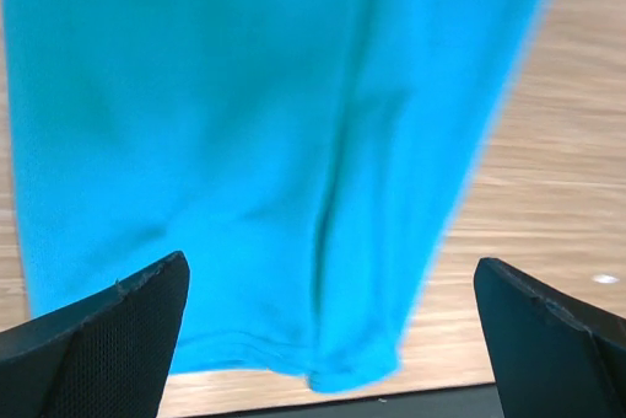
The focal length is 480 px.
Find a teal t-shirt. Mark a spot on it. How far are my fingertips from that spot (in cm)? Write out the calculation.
Where the fingertips would meet: at (335, 266), depth ≈ 14.9 cm
Teal t-shirt: at (255, 92), depth ≈ 19.8 cm
Ahead = object depth − fingertip depth = 19.8 − 14.9 = 4.9 cm
Right of the fingertips ≈ -3.4 cm
Down from the fingertips ≈ -6.5 cm
Straight-line distance = √(ahead² + right² + down²) = √(4.9² + (-3.4)² + (-6.5)²) = 8.8 cm
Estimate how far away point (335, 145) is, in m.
0.220
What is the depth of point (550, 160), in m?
0.266
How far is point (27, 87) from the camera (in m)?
0.173
